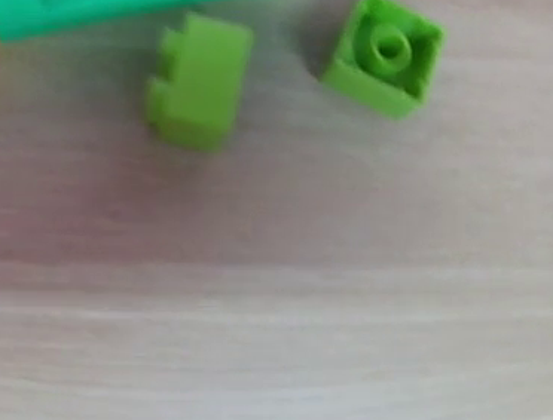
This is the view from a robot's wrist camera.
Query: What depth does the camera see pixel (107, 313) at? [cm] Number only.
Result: 18.7
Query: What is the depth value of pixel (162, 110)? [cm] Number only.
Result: 17.0
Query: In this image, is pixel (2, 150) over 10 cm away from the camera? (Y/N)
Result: Y
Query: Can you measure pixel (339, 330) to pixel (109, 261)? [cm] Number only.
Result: 7.7
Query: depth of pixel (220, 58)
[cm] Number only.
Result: 17.3
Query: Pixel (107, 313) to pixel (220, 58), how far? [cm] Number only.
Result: 8.4
